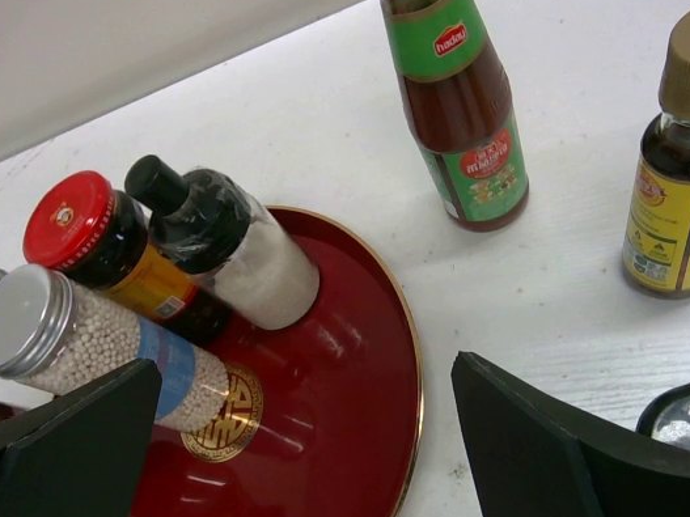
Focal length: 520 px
Prompt: left or right of the gripper, the yellow-capped sauce bottle located at (684, 203)?
Response: right

Prompt: Left of the end effector or right of it, where's the red-lidded jar located at (88, 227)?
Response: left

Prompt: Depth to the red-lidded jar located at (88, 227), please. In millimeters, please. A rough figure will do. Write numbers in words.
Response: two hundred eighty-one millimetres

Prompt: Compute the distance along the gripper's forward axis from the finger tips to the yellow-capped sauce bottle located at (684, 203). In millimeters, please. A rough figure will do. Write numbers in words.
Response: seventy-one millimetres

